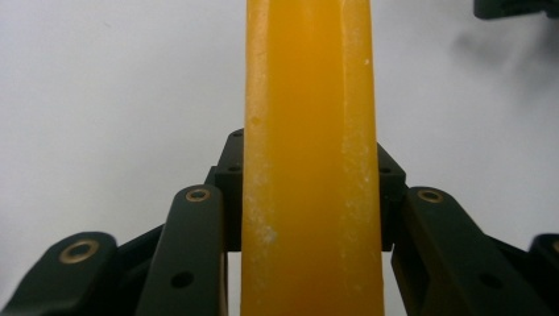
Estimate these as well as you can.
Given the point at 334,224 and the point at 508,206, return the one farther from the camera. Tell me briefly.
Looks like the point at 508,206.

Estimate how far from the lens the orange block near 310,158 is. Tell me briefly.
Roughly 7.1 centimetres from the viewpoint.

Judging from the image, how far is the orange block near 310,158 from the point at 70,245? Tell me briefly.
It comes to 5.6 centimetres.

I want to know how far the point at 121,83 is from the camera. Tell me briefly.
Close to 22.2 centimetres.

I'd like to know the distance between the point at 71,119 and the point at 495,19. Tell me briefly.
Looks like 32.3 centimetres.

distance from camera to the point at 71,119? Tell me briefly.
The camera is 21.3 centimetres from the point at 71,119.

Estimate the camera's range to the point at 495,19. Tell me briefly.
It's 20.9 centimetres away.

What's the depth to the point at 343,204? Tell me briefly.
It's 6.9 centimetres away.

